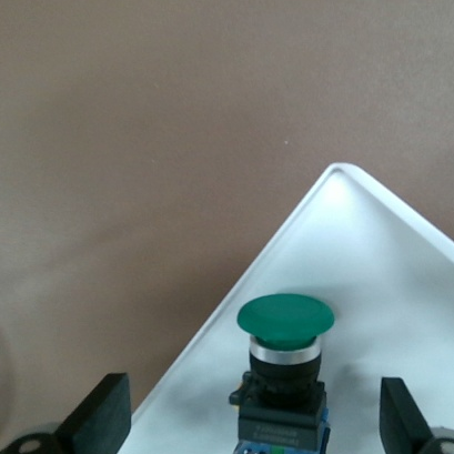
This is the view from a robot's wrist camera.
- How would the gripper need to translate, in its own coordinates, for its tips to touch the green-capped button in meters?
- You'd move 0.010 metres to the right, 0.022 metres up and 0.012 metres forward.
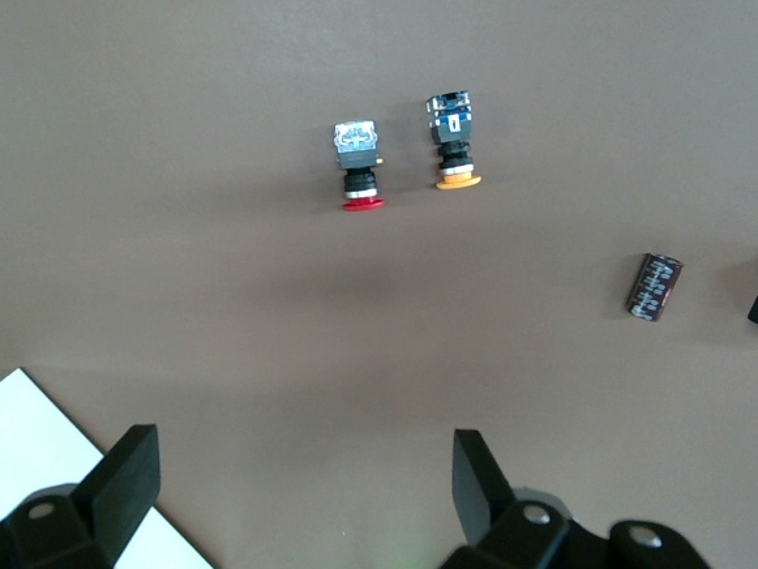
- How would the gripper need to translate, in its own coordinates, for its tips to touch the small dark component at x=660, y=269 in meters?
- You'd move 0.315 metres to the right, 0.012 metres up and 0.312 metres forward.
